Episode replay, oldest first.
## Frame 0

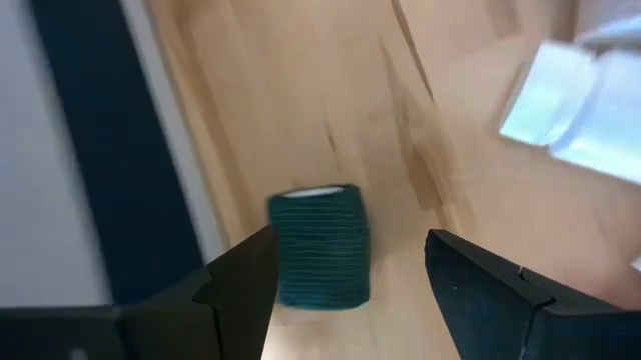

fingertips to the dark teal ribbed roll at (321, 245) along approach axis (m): 0.03
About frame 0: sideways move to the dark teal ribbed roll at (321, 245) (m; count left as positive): 0.01
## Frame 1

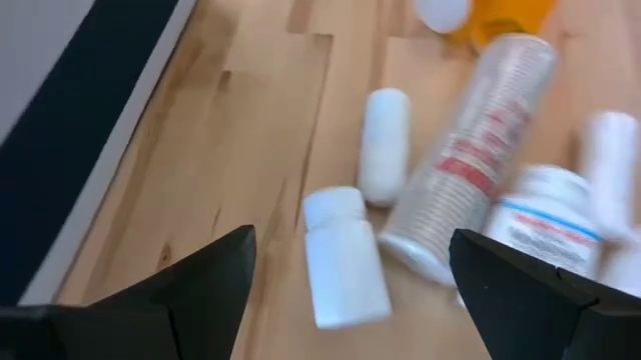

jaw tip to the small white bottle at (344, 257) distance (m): 0.07
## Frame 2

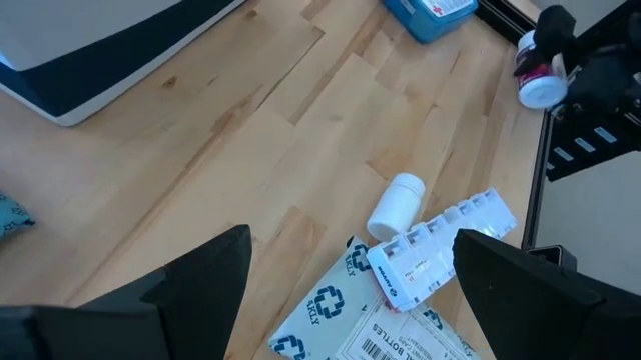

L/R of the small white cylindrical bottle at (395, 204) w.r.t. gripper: right
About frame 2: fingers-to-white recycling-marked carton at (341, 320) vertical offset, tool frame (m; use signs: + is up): -0.14
